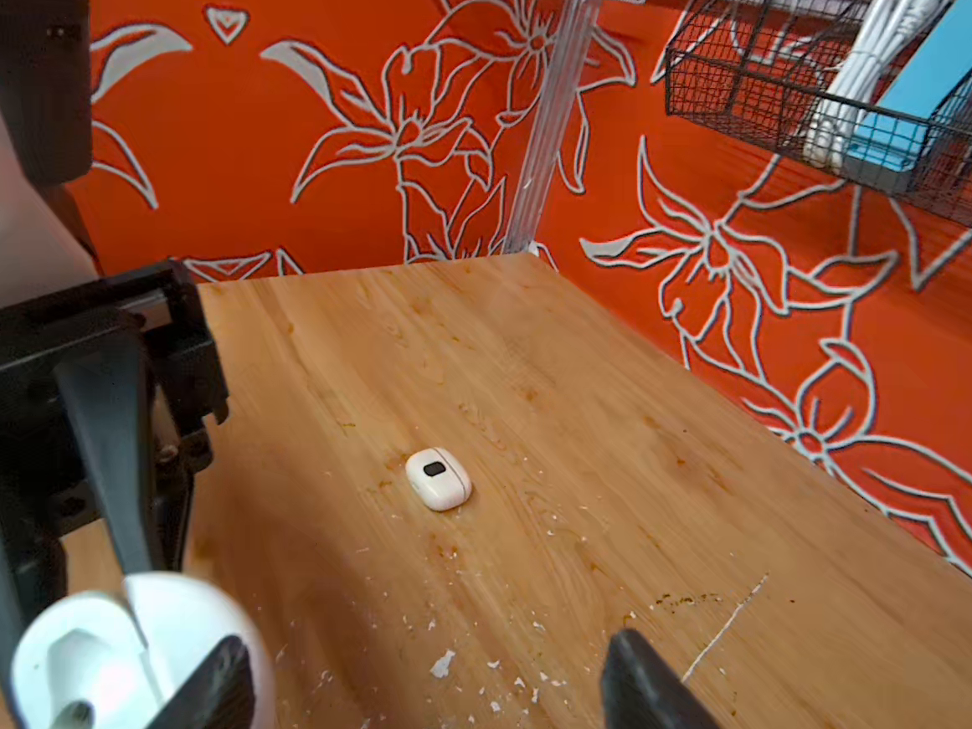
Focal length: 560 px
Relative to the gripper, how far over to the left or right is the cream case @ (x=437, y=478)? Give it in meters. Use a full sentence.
The left-right offset of the cream case @ (x=437, y=478) with respect to the end effector is 0.010 meters to the right.
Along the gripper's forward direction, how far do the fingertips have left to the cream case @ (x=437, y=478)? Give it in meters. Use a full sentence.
The axial distance from the jaws to the cream case @ (x=437, y=478) is 0.291 meters.
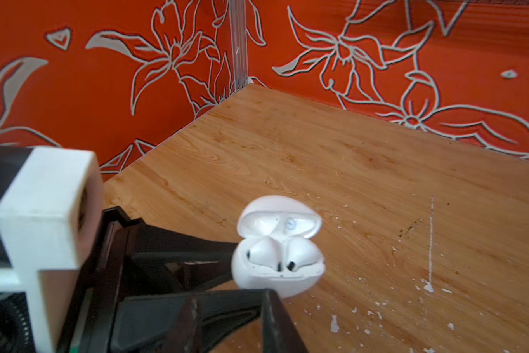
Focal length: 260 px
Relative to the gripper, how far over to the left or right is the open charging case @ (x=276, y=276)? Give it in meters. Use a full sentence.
The left-right offset of the open charging case @ (x=276, y=276) with respect to the end effector is 0.023 meters to the right.
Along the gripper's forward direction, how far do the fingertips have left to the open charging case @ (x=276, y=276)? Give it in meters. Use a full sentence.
The axial distance from the jaws to the open charging case @ (x=276, y=276) is 0.028 meters.
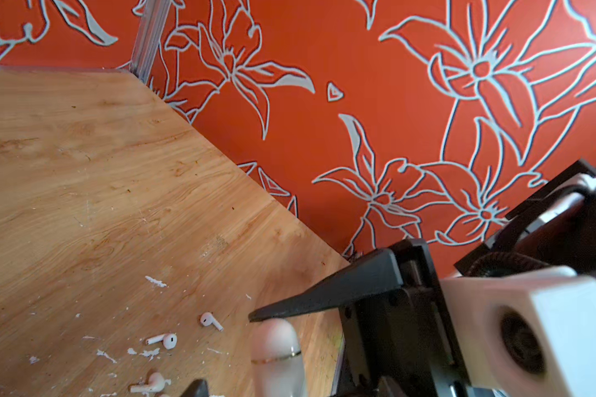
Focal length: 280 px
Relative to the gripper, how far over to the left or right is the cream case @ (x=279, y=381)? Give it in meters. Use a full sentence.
The left-right offset of the cream case @ (x=279, y=381) with respect to the end effector is 0.004 meters to the left.
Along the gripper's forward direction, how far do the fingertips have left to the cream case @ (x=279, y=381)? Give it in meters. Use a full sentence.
The axial distance from the jaws to the cream case @ (x=279, y=381) is 0.016 meters.
